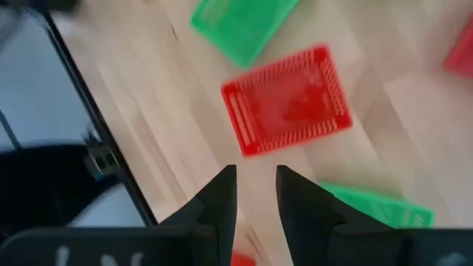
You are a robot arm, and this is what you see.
[request] I'm curious how wide the red basket seen at x=284, y=100 is. Report lengths in inches. Leave out the unit.
[reply] 6.2
[request] Straight-line distance, the green basket seen at x=239, y=23 to the red basket seen at x=284, y=100 in inches? Leave out the unit.
[reply] 5.5
